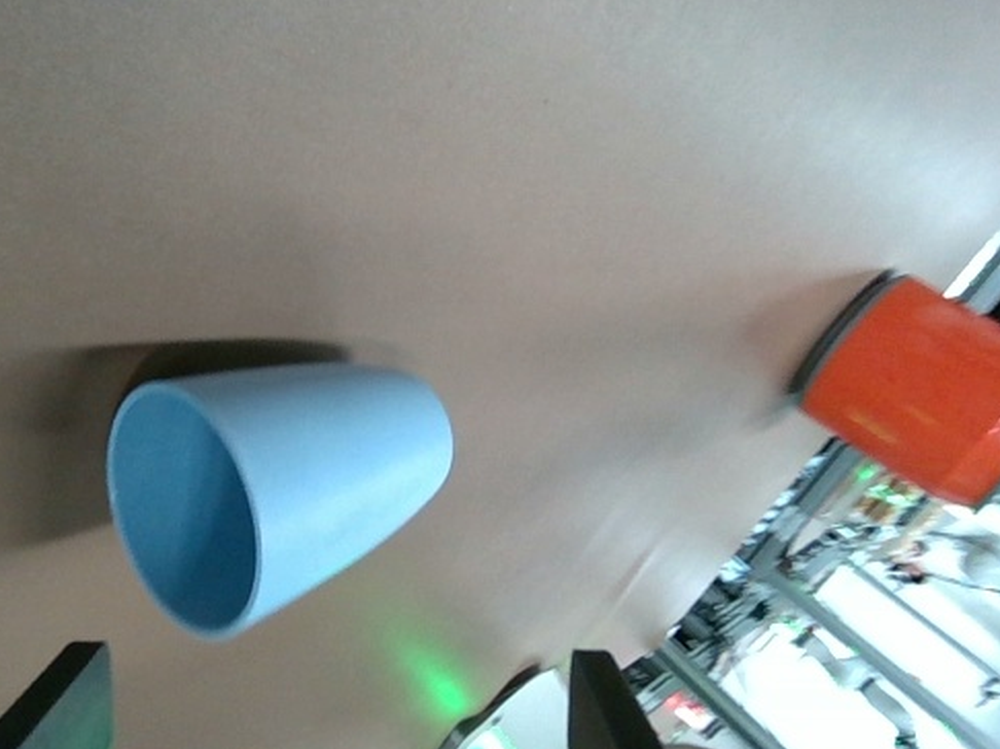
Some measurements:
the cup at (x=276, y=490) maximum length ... 11 centimeters
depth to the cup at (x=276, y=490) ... 21 centimeters
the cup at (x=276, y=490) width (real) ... 7 centimeters
